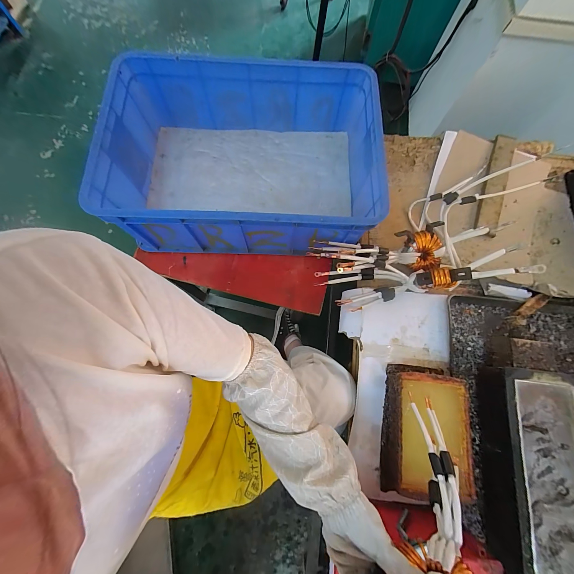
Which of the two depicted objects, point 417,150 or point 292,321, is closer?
point 417,150

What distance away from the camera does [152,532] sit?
1.045 meters

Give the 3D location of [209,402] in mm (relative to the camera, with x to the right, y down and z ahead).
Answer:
(-133, 198, 422)

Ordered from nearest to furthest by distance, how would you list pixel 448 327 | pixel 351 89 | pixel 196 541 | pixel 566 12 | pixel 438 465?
pixel 438 465 → pixel 448 327 → pixel 351 89 → pixel 566 12 → pixel 196 541

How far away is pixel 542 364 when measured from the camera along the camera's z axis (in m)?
0.464

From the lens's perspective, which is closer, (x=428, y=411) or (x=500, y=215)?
(x=428, y=411)

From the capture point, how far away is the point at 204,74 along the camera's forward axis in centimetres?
61.3

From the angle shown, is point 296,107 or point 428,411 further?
point 296,107

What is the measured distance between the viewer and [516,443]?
420 mm

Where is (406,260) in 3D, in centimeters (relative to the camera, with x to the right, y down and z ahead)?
(28.1, -6.2, 57.7)

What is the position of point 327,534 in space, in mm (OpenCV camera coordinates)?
(54, 329, 327)

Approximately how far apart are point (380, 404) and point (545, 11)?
135.1 cm

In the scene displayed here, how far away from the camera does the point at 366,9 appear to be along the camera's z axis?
76.37 inches

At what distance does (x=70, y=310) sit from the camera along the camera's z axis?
0.170m

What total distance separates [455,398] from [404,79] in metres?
1.801

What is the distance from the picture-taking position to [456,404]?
45.8cm

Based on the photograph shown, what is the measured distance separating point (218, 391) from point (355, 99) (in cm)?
77.8

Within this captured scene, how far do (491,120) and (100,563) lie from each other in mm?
1790

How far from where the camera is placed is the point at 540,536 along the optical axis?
389 mm

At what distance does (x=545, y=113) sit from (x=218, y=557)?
2.449 metres

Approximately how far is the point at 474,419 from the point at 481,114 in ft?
4.472

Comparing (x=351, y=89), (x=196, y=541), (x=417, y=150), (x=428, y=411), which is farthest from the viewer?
(x=196, y=541)

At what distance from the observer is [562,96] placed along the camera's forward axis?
3.286ft
